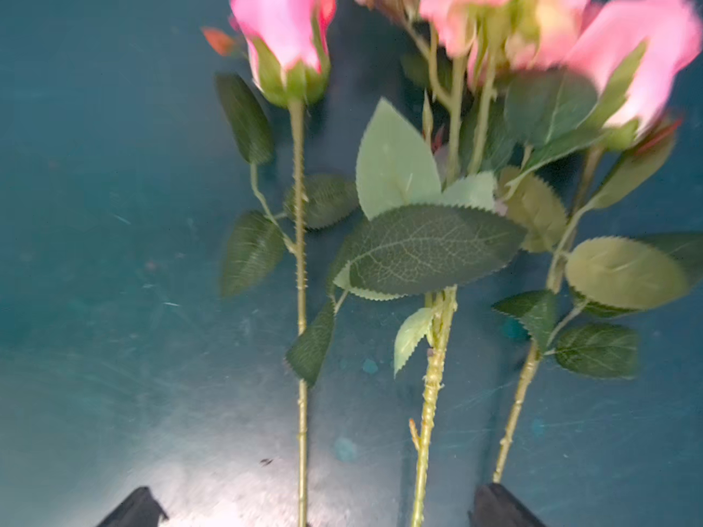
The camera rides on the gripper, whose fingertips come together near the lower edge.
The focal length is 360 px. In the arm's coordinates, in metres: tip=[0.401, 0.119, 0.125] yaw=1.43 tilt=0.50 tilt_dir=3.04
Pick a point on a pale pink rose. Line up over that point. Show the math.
Pale pink rose: pixel (664, 23)
Going straight down, the gripper lands at: (313, 414)
Error right in the image ≈ 0.146 m
Error up in the image ≈ 0.166 m
Image right, in the arm's axes = (cos(yaw), sin(yaw)) = (cos(1.43), sin(1.43)) = (0.140, 0.990)
Image up, in the arm's axes = (-sin(yaw), cos(yaw)) = (-0.990, 0.140)
Move = error right · image right + error up · image up = 0.146 · (0.140, 0.990) + 0.166 · (-0.990, 0.140) = (-0.144, 0.168) m
Target = tip + move = (0.401, 0.119) + (-0.144, 0.168) = (0.257, 0.287) m
Length of the move = √((-0.144)² + 0.168²) = 0.221 m
Already lined up (within 0.02 m)? 0.221 ≥ 0.02, so no
